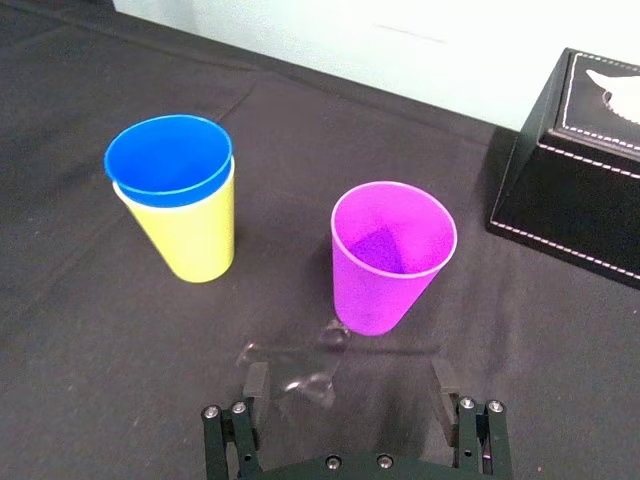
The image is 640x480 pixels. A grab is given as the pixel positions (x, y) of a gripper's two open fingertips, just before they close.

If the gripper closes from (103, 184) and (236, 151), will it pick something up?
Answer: Yes

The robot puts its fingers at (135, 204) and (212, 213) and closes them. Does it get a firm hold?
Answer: No

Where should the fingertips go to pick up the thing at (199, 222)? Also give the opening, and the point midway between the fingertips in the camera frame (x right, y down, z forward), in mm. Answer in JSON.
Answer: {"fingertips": [[102, 211], [253, 174]], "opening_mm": 86, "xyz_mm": [-82, -32, 227]}

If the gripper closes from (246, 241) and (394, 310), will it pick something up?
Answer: No

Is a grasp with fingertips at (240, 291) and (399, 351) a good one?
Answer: No

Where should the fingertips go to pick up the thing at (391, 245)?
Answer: [[311, 237], [458, 282]]

